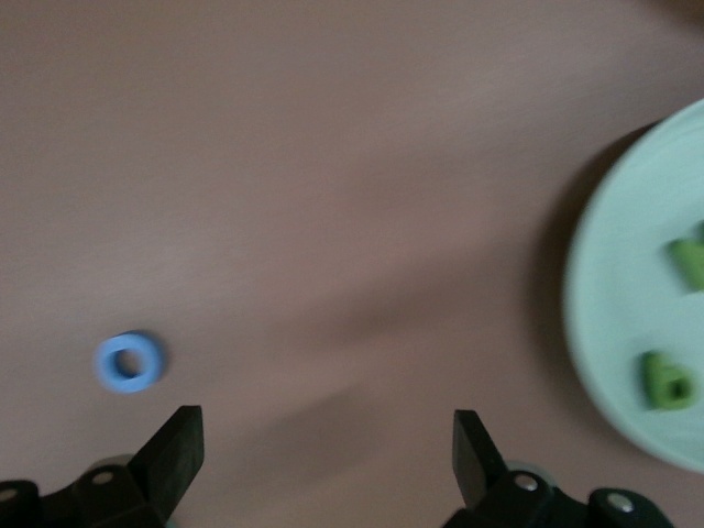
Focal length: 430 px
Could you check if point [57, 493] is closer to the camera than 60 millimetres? no
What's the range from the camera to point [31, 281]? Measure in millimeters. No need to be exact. 232
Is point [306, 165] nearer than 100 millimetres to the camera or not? no
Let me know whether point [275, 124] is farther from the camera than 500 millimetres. no
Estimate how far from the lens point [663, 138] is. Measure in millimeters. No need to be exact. 211
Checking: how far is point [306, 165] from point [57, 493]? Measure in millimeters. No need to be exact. 171
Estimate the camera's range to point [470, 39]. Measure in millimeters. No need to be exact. 221
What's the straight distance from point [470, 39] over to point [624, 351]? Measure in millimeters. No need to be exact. 188
